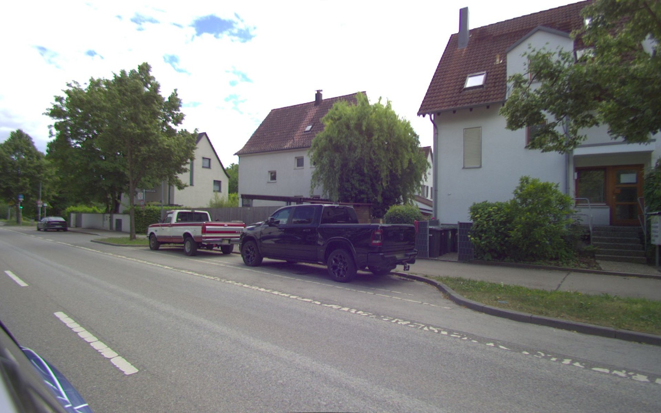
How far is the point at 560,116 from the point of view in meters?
5.93

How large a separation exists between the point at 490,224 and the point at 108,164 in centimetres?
3217

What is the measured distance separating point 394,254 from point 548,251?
513 cm

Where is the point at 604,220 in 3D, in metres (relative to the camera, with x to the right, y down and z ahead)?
(9.96, 0.52, 12.26)

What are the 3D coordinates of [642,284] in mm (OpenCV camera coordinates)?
(6851, 1668, 7422)

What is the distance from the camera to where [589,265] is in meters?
9.18

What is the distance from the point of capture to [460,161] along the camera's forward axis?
14.5m

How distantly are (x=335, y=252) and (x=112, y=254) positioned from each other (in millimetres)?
10386

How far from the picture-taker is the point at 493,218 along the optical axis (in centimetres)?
1071

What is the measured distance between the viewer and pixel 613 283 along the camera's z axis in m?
7.60

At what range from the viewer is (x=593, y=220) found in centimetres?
1241

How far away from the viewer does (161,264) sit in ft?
36.1

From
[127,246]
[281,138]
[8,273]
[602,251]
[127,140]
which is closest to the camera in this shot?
[8,273]

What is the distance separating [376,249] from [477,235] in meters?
4.61

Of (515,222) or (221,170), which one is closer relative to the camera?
(515,222)

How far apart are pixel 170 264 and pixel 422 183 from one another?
1346cm

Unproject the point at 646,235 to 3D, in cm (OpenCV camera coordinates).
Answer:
(1008, 93, 1079)

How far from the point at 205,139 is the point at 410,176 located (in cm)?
2904

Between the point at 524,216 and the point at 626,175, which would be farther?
the point at 626,175

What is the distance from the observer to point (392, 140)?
17.8 metres

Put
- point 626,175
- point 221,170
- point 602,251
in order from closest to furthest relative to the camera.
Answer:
point 602,251
point 626,175
point 221,170

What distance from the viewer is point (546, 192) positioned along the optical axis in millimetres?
9828

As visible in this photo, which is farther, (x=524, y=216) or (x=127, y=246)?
(x=127, y=246)
